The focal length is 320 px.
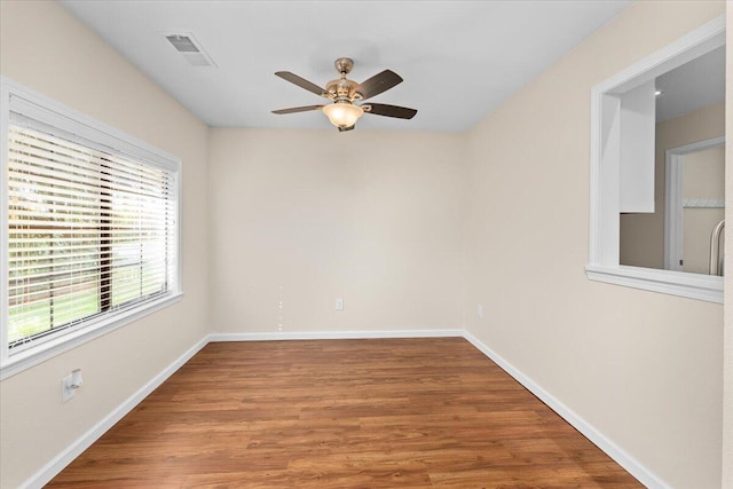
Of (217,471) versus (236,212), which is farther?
(236,212)

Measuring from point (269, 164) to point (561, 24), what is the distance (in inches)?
119

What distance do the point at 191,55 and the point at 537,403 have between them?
3588 millimetres

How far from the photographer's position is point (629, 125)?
2.00m

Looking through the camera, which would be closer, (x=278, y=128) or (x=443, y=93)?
(x=443, y=93)

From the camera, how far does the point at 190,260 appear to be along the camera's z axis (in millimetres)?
3367

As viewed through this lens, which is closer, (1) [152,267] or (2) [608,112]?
(2) [608,112]

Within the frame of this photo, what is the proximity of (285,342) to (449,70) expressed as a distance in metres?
3.23

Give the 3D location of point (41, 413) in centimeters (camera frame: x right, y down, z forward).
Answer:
(-165, 86, 163)

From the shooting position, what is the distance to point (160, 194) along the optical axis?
288cm

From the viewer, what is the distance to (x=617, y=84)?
6.02ft

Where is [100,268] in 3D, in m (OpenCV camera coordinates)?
(-1.78, 0.16, 2.14)

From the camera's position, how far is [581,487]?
165 cm

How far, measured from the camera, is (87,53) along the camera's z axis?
194 centimetres

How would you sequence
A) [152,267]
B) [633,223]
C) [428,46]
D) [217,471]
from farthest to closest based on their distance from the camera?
[633,223], [152,267], [428,46], [217,471]

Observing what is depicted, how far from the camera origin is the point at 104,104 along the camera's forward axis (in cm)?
209

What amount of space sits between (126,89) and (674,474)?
395 centimetres

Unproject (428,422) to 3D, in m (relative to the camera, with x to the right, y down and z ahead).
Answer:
(0.42, 1.21, 2.18)

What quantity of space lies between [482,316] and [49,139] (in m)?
3.76

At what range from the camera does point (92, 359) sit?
6.49ft

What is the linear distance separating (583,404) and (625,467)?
37 centimetres

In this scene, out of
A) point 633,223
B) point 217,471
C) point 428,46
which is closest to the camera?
point 217,471

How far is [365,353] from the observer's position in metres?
3.43
